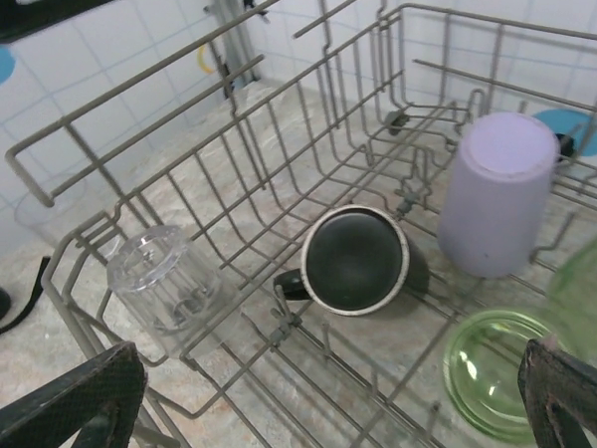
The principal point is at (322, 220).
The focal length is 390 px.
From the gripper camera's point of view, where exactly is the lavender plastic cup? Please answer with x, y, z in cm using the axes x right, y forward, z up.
(11.5, 25.9, 1.7)
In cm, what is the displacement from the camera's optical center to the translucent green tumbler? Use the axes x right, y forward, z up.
(8.2, 18.5, -7.2)
